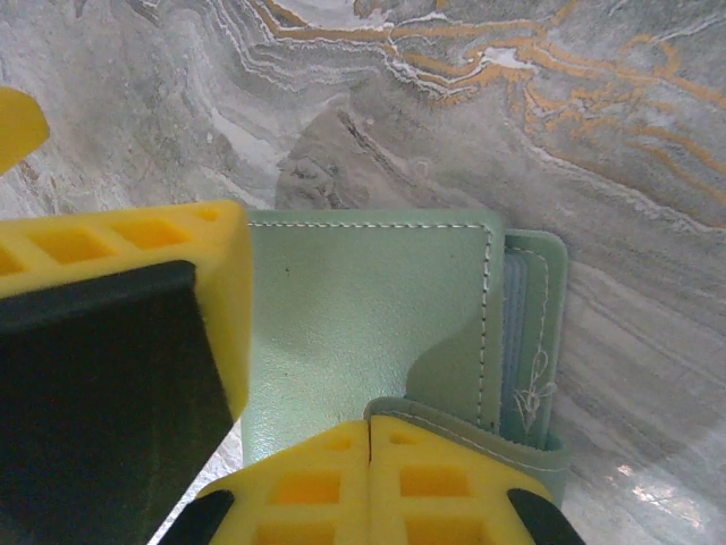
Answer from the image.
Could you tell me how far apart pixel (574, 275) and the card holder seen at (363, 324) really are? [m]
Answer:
0.047
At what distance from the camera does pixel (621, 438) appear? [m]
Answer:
0.090
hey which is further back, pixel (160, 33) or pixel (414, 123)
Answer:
pixel (160, 33)
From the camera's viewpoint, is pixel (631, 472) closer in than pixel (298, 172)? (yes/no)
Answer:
Yes
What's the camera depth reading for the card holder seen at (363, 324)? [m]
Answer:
0.106
